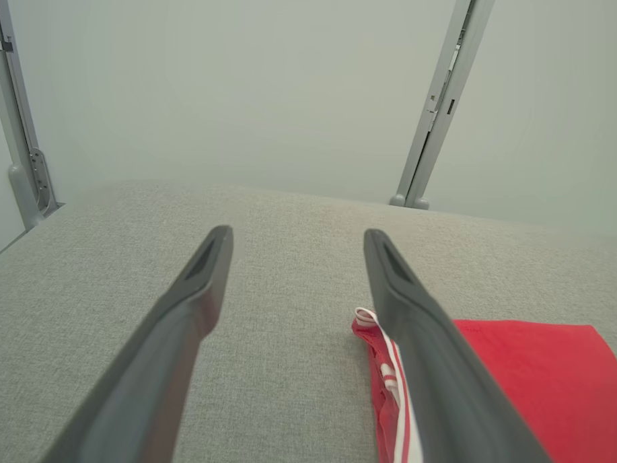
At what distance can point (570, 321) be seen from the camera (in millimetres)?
356

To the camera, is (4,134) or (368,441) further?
(4,134)

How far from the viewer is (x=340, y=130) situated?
81.8 centimetres

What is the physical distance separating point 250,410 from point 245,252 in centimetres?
17.5

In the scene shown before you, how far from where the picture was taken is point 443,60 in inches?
28.99

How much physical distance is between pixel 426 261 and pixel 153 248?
1.045ft

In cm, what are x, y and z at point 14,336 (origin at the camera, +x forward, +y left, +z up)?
(24.5, 23.8, -8.5)

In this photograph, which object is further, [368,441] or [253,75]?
[253,75]

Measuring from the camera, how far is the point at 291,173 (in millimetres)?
877

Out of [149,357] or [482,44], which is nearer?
[149,357]

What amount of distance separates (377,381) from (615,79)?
94.5 cm

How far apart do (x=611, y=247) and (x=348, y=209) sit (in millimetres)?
440

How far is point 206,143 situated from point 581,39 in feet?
2.92

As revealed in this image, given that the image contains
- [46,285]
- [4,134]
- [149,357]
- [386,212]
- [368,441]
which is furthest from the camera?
[4,134]

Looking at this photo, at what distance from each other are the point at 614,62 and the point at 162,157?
1.10 meters

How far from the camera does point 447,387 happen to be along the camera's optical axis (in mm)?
64

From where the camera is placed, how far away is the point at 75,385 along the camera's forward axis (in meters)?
0.22

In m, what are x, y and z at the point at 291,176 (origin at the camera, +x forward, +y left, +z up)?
(0.882, 0.045, 0.150)

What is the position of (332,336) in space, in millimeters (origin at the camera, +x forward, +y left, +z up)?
(290, -21, -92)

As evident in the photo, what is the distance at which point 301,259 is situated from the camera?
0.37 m

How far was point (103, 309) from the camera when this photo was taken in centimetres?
27.7

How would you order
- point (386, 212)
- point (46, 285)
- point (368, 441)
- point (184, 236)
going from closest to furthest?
point (368, 441)
point (46, 285)
point (184, 236)
point (386, 212)

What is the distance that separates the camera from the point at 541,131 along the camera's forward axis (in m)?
0.82
